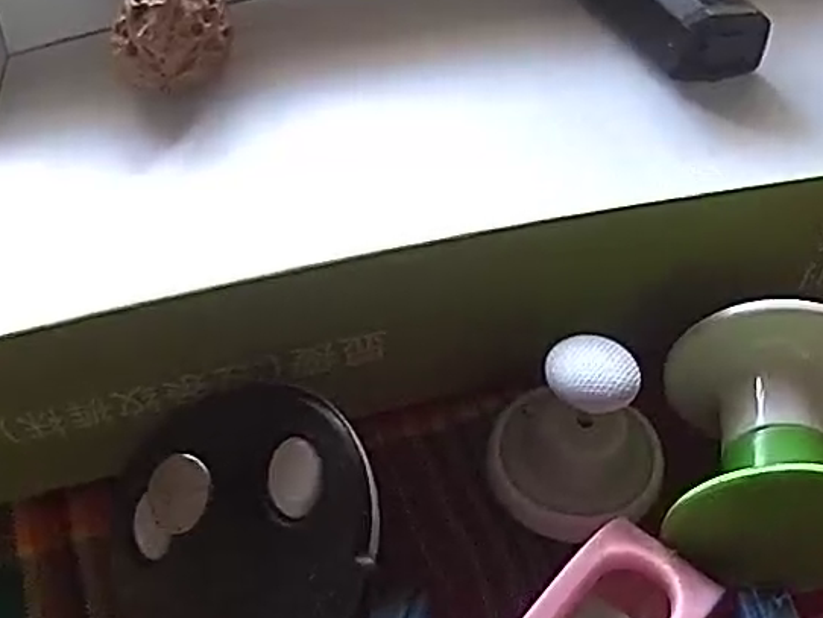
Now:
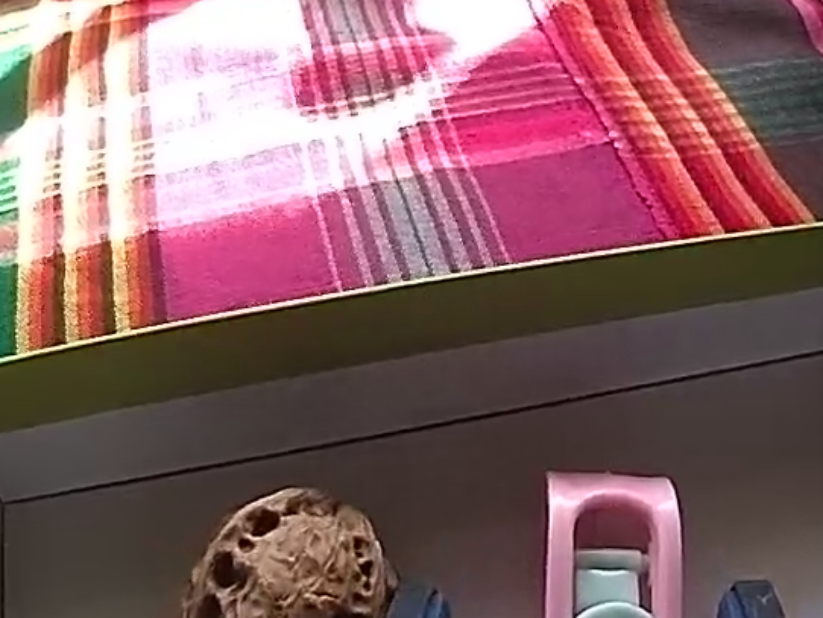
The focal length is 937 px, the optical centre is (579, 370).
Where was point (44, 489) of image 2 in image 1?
[28, 50]
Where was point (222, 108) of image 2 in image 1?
out of view
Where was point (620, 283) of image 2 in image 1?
out of view
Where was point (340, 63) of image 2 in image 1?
out of view
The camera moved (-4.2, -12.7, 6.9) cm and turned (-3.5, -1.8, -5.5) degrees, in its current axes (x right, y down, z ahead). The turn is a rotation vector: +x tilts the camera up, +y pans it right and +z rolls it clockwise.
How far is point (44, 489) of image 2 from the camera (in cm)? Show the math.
Same point in image 1: (28, 50)
Lens distortion: too large to triangulate
Depth by eye ≈ 13.1 cm
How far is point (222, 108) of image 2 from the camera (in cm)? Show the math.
Same point in image 1: out of view, so can't triangulate
Depth by eye ≈ 18.8 cm
